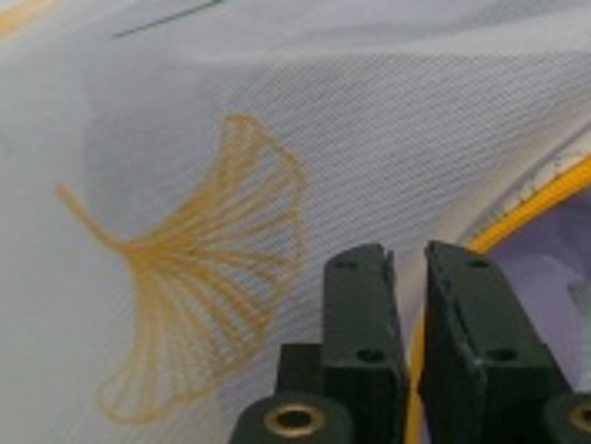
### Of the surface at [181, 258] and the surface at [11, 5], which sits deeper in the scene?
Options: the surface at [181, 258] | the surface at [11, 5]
the surface at [11, 5]

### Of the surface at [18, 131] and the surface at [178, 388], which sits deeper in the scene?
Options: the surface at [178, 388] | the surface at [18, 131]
the surface at [18, 131]

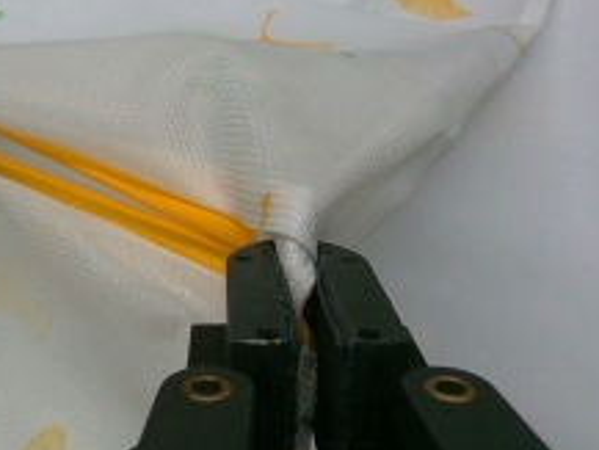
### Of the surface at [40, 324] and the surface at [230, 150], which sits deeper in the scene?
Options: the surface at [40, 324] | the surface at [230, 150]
the surface at [40, 324]

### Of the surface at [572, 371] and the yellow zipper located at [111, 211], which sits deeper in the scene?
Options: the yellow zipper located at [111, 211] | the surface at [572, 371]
the surface at [572, 371]

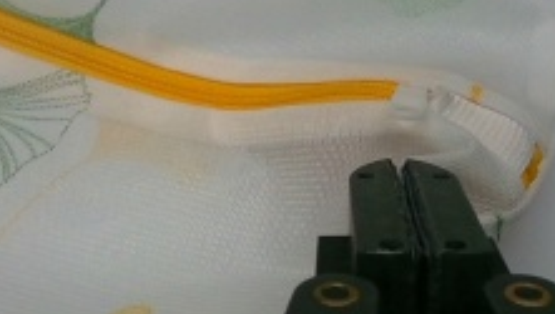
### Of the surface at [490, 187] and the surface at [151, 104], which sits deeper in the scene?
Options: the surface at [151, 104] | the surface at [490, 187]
the surface at [151, 104]

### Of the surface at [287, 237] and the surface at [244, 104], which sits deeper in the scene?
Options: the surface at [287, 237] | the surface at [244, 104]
the surface at [244, 104]

